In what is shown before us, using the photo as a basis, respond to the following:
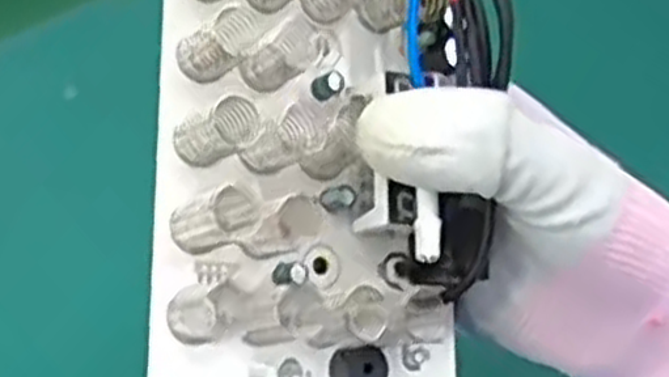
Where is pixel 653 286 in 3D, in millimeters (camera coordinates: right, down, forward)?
(82, 25, 258)

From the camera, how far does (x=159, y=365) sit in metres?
0.237

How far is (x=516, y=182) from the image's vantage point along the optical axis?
0.242 meters

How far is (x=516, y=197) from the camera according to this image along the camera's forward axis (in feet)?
0.807

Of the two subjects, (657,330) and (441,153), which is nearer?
(441,153)

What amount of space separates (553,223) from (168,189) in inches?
3.79

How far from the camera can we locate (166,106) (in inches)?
9.81

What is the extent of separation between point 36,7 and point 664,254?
0.324 m

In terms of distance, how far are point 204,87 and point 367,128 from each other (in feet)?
0.143

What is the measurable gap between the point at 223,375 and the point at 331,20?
10.1cm

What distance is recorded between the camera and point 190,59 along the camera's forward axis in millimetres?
250

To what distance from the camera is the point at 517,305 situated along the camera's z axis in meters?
0.281

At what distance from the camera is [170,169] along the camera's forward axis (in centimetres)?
24.5

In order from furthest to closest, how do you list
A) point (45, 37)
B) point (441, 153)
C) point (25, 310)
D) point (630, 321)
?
point (45, 37), point (25, 310), point (630, 321), point (441, 153)

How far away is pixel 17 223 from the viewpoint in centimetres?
37.8

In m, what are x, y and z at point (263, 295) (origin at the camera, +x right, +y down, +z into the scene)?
(-0.018, 0.027, 0.251)

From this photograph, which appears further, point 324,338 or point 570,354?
point 570,354

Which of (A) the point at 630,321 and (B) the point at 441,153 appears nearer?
(B) the point at 441,153

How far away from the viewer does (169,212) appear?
243mm

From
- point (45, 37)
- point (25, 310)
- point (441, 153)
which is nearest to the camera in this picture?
point (441, 153)

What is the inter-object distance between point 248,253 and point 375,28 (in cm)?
7.6

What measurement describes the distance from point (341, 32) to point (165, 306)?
91 millimetres

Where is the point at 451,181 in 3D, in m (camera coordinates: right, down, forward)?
(0.028, -0.002, 0.240)
